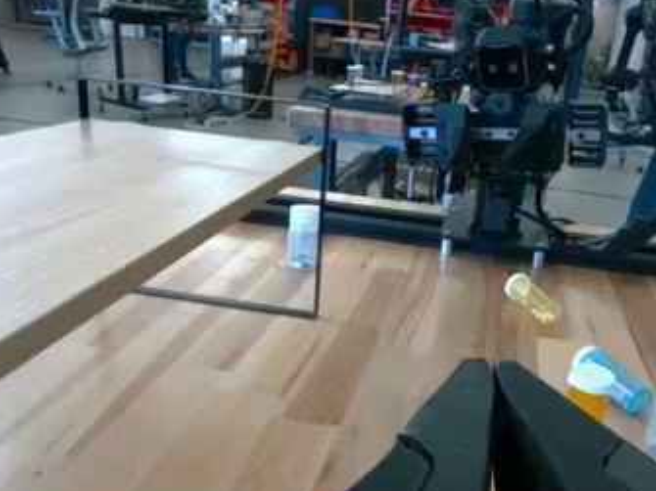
Verify: pixel (192,280) has smaller depth from the camera than pixel (8,59). (yes/no)
=> Yes
Pixel (200,325) and pixel (190,10): which of them is farther from the lens?
=> pixel (190,10)
Am I right that pixel (339,200) is closer to the camera than pixel (198,0), or not? (yes/no)
=> Yes
How far does pixel (4,118) lie from the point of view of this shot? Give it in feet. Digits only.
=> 12.4
Quick check: how far is pixel (339,200) from pixel (8,59)? Give it in feet. Digits only.
=> 13.5
